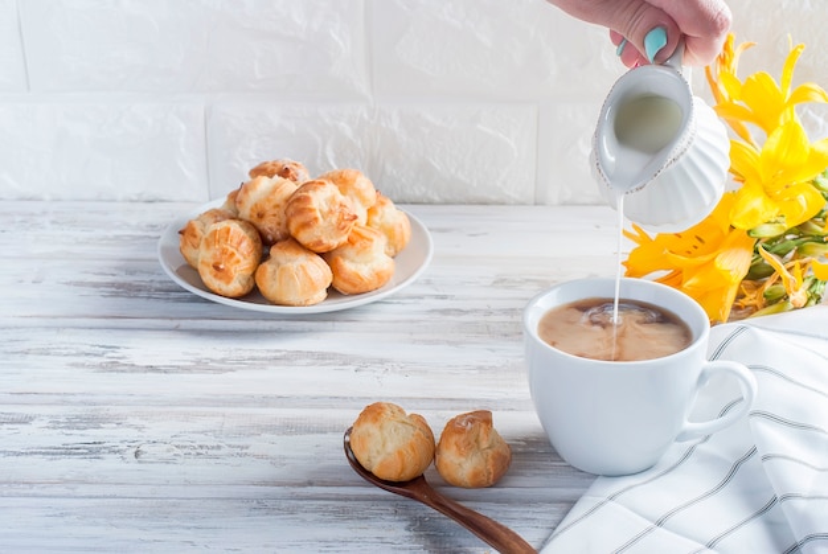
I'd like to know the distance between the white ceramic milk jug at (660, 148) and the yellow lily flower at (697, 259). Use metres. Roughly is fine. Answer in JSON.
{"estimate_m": 0.13}
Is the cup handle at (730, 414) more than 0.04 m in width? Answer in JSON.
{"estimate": false}
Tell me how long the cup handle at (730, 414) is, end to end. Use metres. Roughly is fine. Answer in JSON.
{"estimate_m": 0.05}
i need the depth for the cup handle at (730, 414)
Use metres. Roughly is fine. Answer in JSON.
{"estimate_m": 0.79}
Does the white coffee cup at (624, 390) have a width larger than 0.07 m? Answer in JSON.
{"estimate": true}
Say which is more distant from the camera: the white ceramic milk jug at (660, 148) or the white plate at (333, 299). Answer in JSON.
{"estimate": "white plate"}
